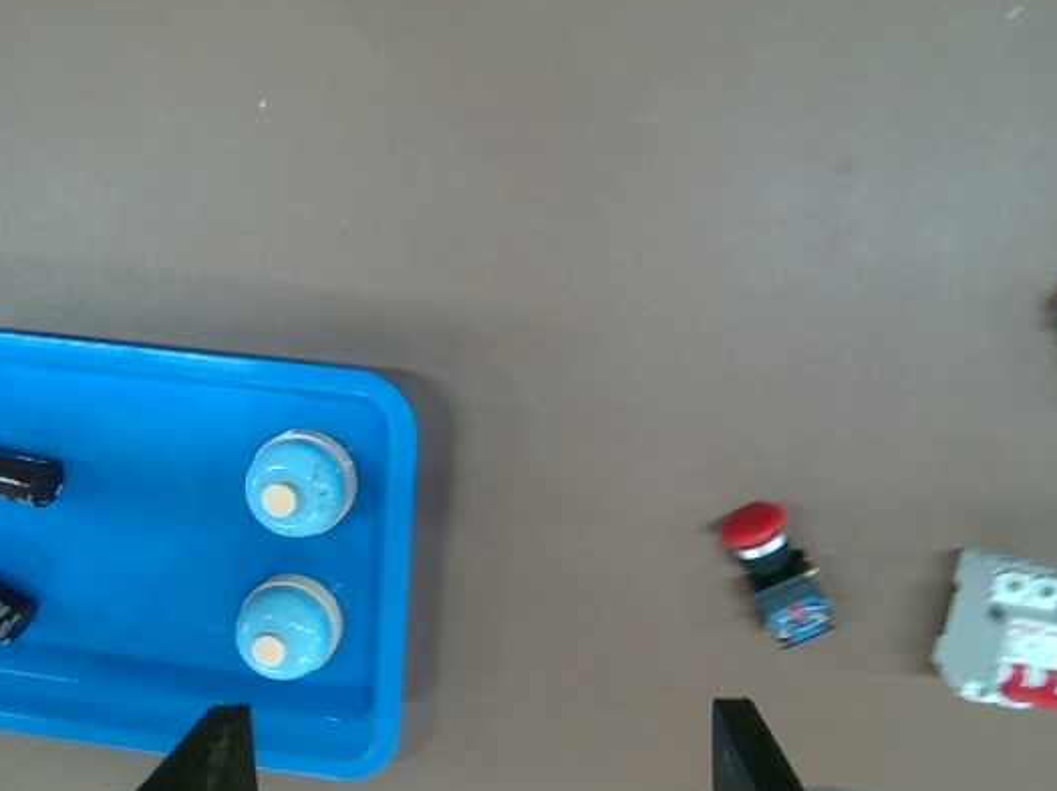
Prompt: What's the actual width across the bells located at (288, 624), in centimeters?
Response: Probably around 6.3 centimeters.

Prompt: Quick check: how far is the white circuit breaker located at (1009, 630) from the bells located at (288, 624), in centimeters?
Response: It's about 39.8 centimeters.

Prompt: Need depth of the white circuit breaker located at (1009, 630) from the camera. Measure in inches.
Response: About 15.7 inches.

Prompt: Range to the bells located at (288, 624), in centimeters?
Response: That's 46.5 centimeters.

